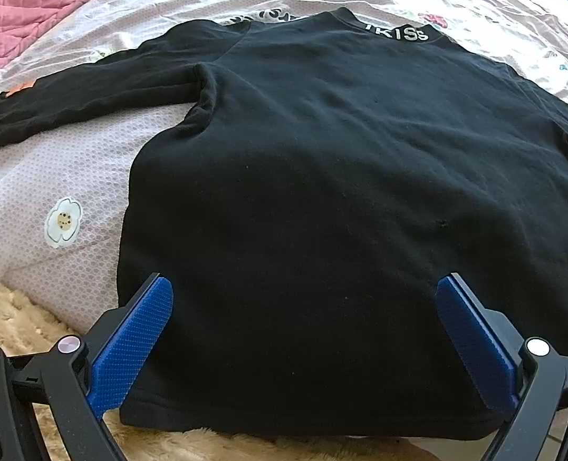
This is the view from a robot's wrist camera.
Relative to the camera, the surface at (54, 239) sits at a depth of 18.2 cm.
The estimated depth of the surface at (264, 170) from the camera is 18.9 cm.
In the depth comparison of the surface at (251, 168) and the surface at (117, 350), the closer one is the surface at (117, 350).
Of the two, the surface at (434, 220) and the surface at (106, 125), the farther is the surface at (106, 125).
